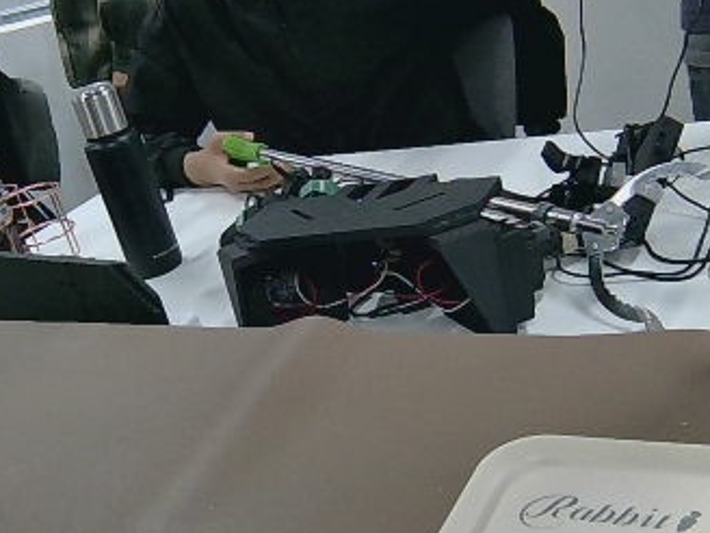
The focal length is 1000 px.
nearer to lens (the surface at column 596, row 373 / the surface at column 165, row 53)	surface at column 596, row 373
